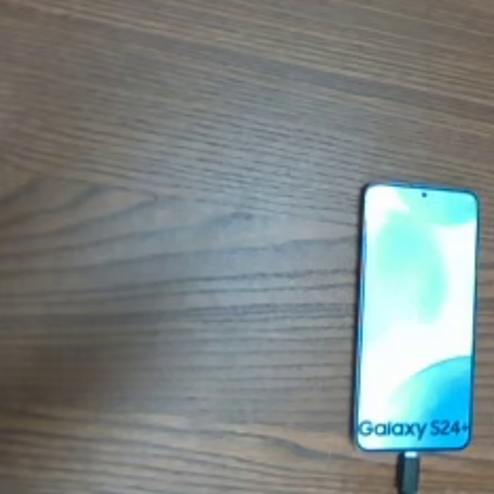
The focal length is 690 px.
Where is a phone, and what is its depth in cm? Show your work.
Location: (420, 219)
Endpoints: (412, 449), (422, 187)
Size in pixels = sqrt((422 - 412)^2 + (449 - 187)^2) = 262 px
True size: about 15.6 cm
Distance from the camera = focal length * true size / size in pixels = 690 * 15.6 / 262 = 41.1 cm
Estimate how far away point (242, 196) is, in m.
0.397
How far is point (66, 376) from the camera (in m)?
0.366
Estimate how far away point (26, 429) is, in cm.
35.9
